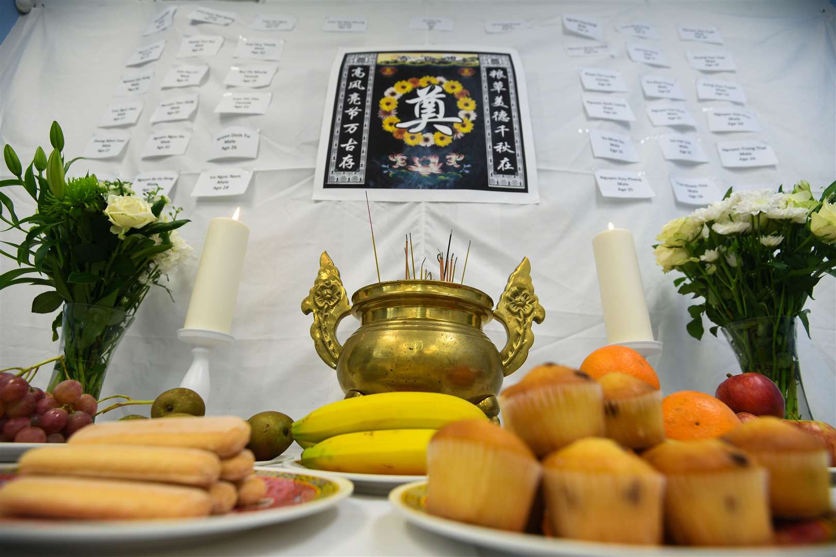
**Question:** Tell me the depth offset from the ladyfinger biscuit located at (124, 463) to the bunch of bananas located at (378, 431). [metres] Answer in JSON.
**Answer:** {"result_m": 0.185}

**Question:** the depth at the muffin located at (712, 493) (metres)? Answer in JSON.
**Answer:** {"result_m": 0.244}

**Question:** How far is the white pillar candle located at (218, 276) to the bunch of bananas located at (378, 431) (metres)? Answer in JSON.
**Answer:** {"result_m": 0.420}

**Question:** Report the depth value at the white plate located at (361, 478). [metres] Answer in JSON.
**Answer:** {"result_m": 0.408}

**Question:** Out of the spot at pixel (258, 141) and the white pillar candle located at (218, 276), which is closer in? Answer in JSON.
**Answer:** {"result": "white pillar candle located at (218, 276)"}

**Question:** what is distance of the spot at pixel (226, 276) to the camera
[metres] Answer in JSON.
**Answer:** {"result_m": 0.779}

